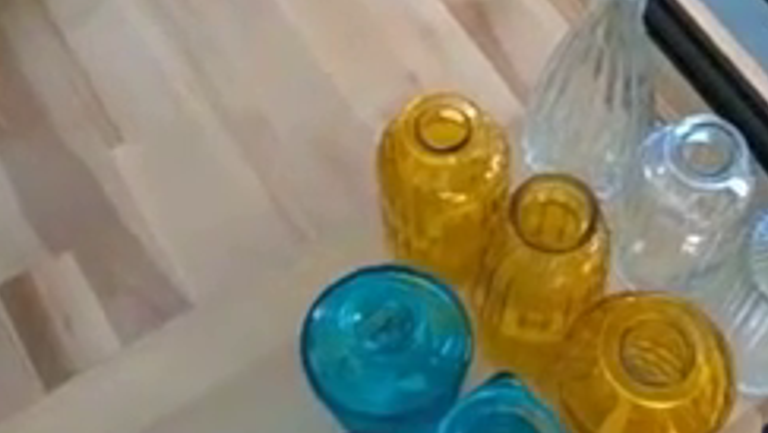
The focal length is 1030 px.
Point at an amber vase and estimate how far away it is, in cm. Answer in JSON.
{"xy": [545, 248], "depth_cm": 40.5}
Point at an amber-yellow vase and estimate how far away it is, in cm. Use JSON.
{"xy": [643, 393], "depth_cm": 39.2}
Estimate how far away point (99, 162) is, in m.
0.591
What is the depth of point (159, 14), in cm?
63.6
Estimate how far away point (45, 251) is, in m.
0.567
